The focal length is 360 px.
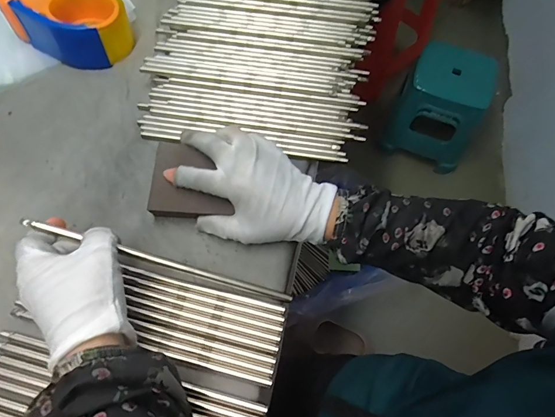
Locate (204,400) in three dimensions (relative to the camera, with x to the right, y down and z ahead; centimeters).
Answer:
(-5.6, 14.7, 28.1)

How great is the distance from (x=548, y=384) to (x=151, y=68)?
1.502ft

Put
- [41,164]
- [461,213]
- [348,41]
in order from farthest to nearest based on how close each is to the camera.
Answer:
[348,41] > [41,164] > [461,213]

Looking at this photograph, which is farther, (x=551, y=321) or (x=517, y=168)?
(x=517, y=168)

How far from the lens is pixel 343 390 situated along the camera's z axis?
0.44m

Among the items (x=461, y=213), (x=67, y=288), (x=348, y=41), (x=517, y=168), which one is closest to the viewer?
(x=67, y=288)

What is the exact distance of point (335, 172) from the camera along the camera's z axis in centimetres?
108.5

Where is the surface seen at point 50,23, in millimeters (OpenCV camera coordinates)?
(-253, -206, 406)

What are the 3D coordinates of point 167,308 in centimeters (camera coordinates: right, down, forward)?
(-9.4, 8.6, 31.2)

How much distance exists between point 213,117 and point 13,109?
9.11 inches

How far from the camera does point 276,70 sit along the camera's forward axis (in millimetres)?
423

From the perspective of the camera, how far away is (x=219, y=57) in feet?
1.43

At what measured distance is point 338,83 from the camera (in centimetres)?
41.3

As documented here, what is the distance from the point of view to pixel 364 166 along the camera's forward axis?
1358 millimetres

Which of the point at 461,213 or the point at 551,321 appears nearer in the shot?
the point at 551,321

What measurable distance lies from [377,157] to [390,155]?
4.9 cm

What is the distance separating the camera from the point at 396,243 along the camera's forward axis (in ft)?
1.02

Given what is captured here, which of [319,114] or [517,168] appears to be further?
[517,168]

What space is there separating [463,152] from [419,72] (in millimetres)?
318

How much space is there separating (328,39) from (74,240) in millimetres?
351

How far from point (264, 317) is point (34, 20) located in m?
0.41

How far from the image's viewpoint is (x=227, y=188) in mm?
312

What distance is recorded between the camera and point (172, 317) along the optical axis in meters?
0.31
